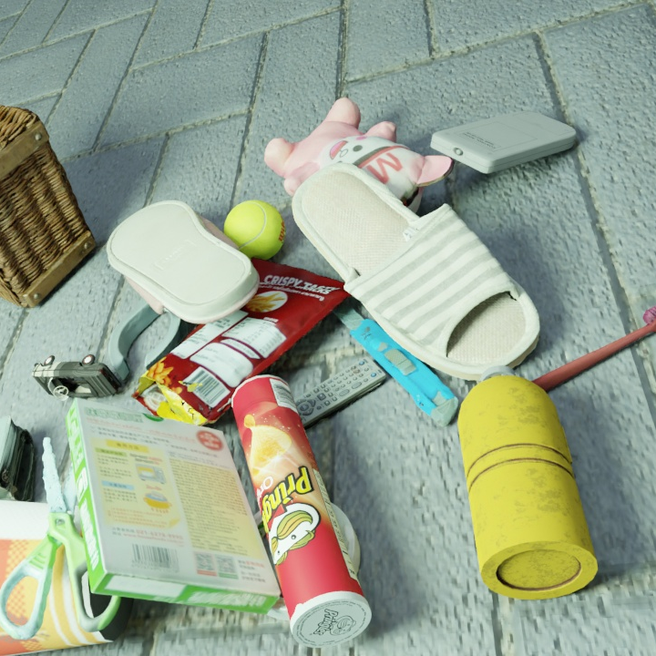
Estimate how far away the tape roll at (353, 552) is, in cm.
61.1
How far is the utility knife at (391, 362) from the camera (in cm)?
72.3
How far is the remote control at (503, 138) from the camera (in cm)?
83.3
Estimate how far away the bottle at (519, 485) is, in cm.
57.1
